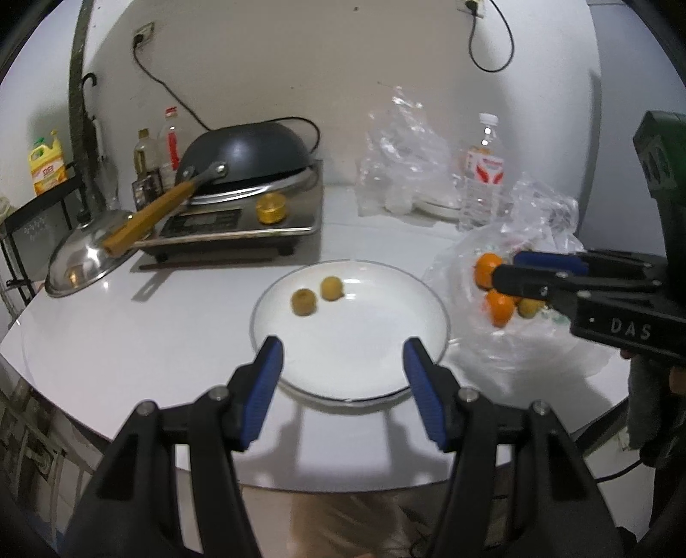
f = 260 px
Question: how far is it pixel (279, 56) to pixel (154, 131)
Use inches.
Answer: about 17.5 in

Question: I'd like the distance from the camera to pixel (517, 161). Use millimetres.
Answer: about 637 mm

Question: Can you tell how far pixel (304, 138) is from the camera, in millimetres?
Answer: about 637 mm

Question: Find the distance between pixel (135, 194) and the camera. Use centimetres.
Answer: about 49.6 cm

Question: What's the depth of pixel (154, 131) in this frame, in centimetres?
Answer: about 57.2 cm

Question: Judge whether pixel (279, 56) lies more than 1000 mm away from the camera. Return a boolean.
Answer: false

